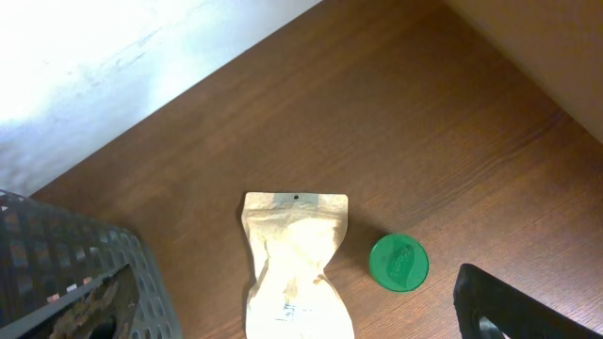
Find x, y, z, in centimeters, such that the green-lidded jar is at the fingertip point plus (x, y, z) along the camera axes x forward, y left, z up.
(25.3, -11.3, -7.2)
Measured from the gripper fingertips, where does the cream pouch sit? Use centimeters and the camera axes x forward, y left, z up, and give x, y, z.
(31.4, 0.6, -9.3)
